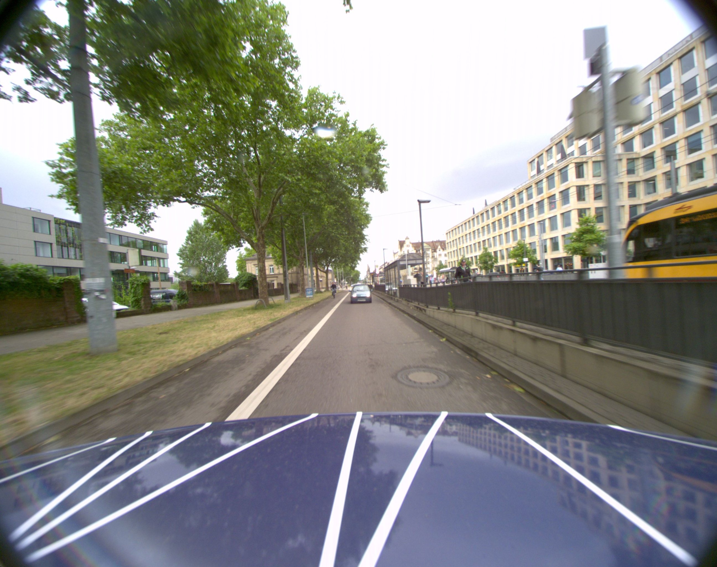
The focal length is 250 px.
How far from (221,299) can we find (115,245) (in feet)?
143

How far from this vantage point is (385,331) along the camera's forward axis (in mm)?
8489

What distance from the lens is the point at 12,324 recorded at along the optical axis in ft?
36.9

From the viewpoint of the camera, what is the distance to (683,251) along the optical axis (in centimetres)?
858

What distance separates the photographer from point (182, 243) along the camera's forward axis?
4718 cm

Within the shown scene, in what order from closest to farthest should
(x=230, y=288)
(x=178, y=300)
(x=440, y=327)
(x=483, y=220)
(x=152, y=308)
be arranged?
(x=440, y=327) → (x=152, y=308) → (x=178, y=300) → (x=230, y=288) → (x=483, y=220)

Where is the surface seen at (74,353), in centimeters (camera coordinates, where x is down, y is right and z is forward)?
(189, -805, 711)

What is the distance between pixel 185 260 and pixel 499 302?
5344 centimetres

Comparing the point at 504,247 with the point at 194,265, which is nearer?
the point at 194,265

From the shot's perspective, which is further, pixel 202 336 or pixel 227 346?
pixel 202 336

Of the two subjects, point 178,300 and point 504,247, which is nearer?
point 178,300

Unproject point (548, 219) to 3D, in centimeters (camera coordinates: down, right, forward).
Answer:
(-1212, 3462, 4612)

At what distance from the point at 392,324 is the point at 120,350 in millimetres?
8537

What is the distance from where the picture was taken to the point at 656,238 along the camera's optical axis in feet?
33.1

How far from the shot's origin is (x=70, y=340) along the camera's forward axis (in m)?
9.38

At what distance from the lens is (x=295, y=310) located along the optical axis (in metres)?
15.6

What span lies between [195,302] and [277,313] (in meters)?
14.2

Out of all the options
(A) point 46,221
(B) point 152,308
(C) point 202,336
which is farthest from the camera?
(A) point 46,221

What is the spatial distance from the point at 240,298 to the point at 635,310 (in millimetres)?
35420

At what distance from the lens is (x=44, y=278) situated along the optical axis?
40.2 ft

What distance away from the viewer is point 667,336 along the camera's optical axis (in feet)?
7.32

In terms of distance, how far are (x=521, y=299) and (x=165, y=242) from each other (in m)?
82.7

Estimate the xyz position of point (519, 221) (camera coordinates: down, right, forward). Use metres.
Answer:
(-14.11, 34.44, 54.47)
